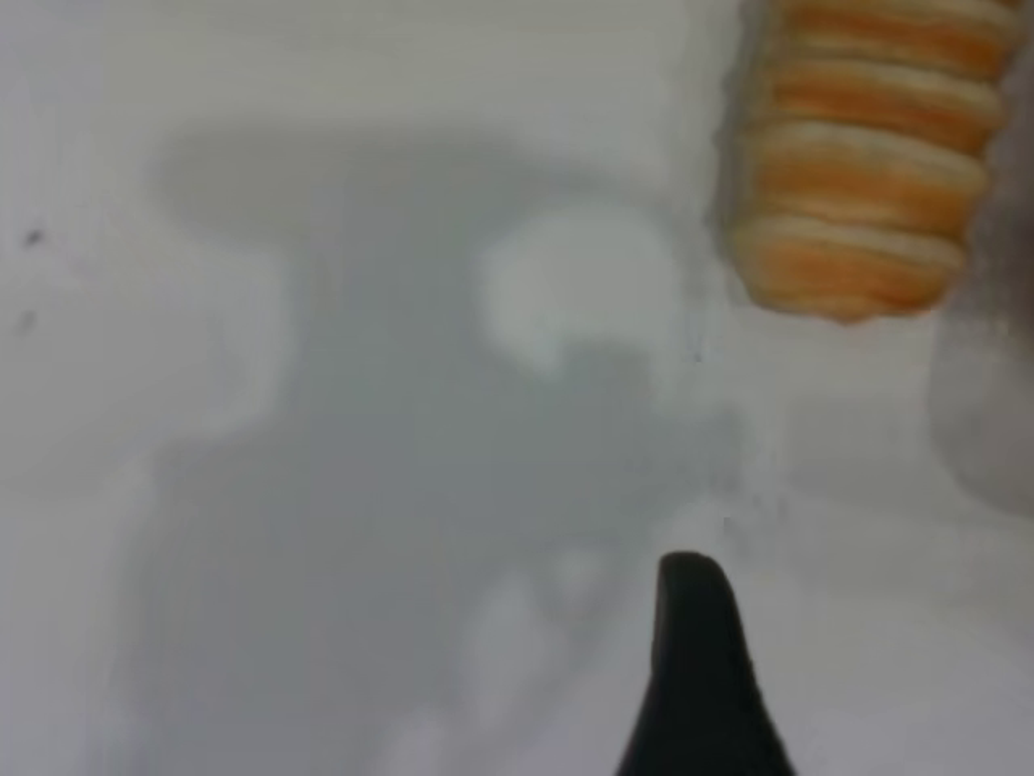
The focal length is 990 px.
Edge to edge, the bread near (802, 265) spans 1.0 inches.
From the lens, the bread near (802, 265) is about 9.8 inches away.
